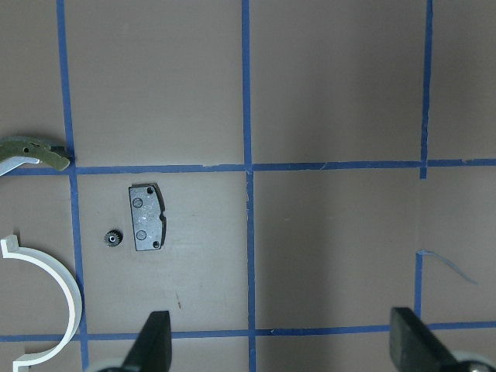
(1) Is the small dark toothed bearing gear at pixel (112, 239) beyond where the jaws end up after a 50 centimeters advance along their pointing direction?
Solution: No.
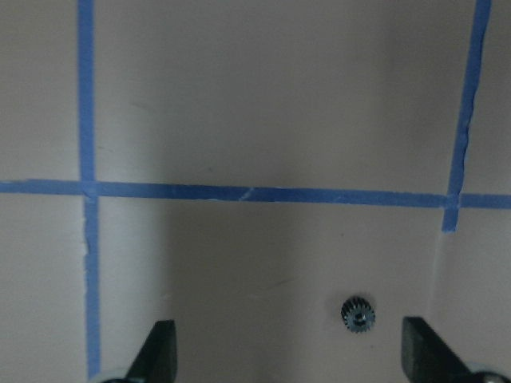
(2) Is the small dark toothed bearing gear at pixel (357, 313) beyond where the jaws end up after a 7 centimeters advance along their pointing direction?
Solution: Yes.
